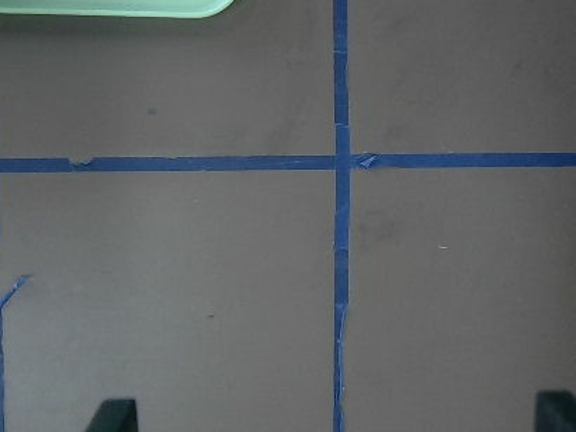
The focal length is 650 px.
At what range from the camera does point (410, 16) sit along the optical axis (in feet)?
1.457

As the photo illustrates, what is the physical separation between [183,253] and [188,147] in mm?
74

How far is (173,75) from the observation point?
443 millimetres

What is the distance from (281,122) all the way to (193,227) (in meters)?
0.096

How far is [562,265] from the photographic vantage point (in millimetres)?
472

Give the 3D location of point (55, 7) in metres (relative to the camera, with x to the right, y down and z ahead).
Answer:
(-0.157, -0.141, 0.432)

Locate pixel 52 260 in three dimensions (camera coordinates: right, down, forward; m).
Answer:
(-0.164, 0.031, 0.456)

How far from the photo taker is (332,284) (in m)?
0.467

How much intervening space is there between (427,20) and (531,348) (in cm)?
24.7

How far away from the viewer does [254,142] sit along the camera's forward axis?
451mm

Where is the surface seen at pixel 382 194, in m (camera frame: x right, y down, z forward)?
(0.067, -0.016, 0.460)

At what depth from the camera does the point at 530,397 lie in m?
0.484

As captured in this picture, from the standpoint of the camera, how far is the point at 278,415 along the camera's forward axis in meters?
0.478

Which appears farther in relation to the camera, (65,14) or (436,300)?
(436,300)

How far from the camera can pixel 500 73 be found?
452 millimetres

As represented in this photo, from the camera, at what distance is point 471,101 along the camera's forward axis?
0.454 m

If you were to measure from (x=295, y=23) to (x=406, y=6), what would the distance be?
3.06 inches

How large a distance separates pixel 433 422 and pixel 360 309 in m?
0.100

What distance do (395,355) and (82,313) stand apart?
22.4 centimetres
